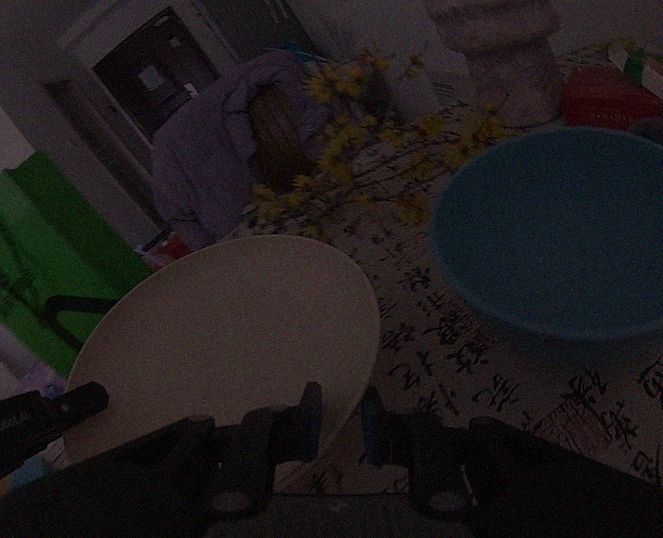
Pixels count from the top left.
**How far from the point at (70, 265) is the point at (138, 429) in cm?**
24.1 centimeters

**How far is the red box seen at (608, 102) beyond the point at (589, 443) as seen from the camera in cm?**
12.1 centimeters

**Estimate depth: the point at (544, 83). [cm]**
28.9 centimeters

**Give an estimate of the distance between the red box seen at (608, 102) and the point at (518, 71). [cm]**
9.3 centimeters

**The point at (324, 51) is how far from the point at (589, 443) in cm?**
259.9 centimeters

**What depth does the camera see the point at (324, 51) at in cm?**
219.4 centimeters

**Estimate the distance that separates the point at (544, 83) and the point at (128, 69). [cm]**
461.7 centimeters

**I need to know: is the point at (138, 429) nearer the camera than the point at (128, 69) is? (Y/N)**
Y

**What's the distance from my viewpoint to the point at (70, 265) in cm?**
30.8 centimeters

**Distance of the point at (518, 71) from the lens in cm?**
28.8 centimeters

